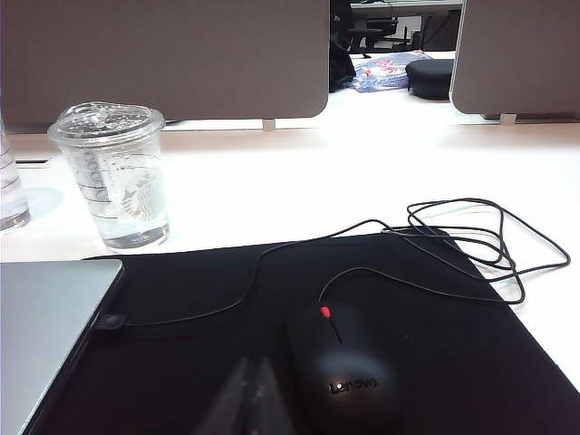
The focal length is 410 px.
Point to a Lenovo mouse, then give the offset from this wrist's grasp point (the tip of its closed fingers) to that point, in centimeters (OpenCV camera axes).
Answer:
(346, 375), offset (3.8, 5.3, 13.8)

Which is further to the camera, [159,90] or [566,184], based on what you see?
[159,90]

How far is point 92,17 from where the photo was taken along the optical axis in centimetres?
61.8

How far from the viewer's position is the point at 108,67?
0.658 metres

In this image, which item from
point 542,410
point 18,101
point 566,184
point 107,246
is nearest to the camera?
point 542,410

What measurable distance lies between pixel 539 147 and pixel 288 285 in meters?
0.478

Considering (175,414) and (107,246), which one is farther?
(107,246)

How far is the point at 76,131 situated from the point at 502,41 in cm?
59.8

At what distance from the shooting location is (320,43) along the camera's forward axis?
0.632 m

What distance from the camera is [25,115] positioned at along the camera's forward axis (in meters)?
0.709

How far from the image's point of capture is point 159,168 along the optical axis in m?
0.383

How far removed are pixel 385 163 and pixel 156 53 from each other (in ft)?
1.287

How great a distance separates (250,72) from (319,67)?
10.9 centimetres

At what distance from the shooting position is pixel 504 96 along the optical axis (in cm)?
66.7

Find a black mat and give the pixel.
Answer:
(435,335)

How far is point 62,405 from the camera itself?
0.825 feet

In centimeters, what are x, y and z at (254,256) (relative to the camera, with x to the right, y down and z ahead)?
(-3.8, 3.7, 38.4)

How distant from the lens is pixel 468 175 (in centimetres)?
53.2

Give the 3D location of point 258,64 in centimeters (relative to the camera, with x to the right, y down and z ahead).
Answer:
(-5.7, -23.8, 64.9)
